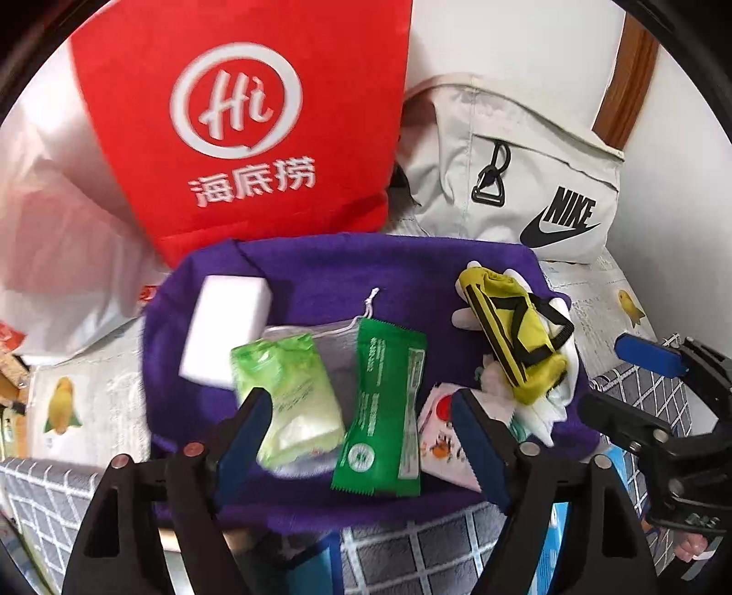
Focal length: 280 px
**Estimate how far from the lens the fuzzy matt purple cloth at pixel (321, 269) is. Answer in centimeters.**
23.8

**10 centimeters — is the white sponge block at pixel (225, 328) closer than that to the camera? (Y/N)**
N

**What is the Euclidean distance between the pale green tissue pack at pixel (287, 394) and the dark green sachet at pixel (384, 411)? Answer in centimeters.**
6.7

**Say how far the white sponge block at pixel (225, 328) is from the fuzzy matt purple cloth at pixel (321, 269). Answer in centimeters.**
9.8

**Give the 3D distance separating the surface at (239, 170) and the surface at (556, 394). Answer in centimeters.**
30.1

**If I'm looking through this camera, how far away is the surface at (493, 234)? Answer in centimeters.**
24.4

